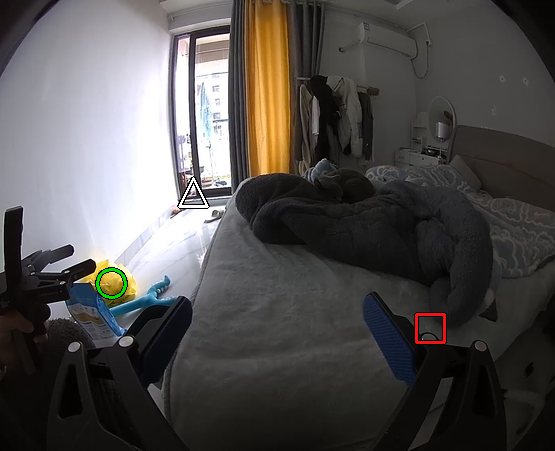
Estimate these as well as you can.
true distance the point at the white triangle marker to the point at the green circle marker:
185.0 cm.
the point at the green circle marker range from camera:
85.4 cm.
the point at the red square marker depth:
26.5 cm.
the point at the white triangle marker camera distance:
252.0 cm.
